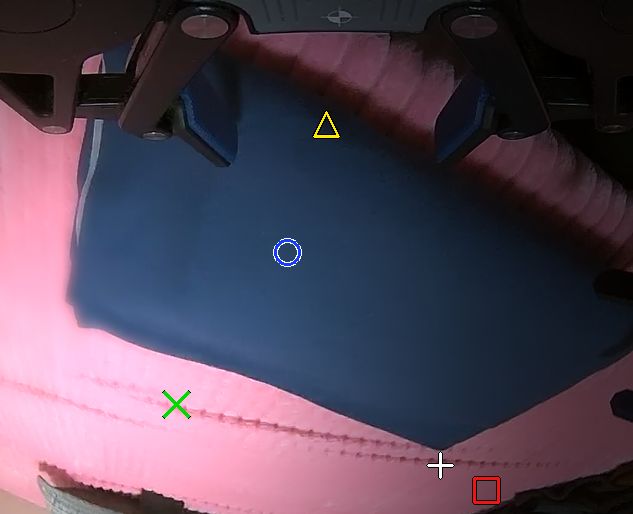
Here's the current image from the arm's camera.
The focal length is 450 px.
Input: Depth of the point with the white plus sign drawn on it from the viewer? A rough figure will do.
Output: 52 cm.
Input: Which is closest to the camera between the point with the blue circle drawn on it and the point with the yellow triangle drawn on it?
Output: The point with the yellow triangle drawn on it.
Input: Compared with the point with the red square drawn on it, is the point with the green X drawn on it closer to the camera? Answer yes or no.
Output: Yes.
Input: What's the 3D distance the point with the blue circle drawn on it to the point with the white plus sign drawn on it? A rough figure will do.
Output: 42 cm.
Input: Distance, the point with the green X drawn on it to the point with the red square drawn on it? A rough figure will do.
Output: 48 cm.
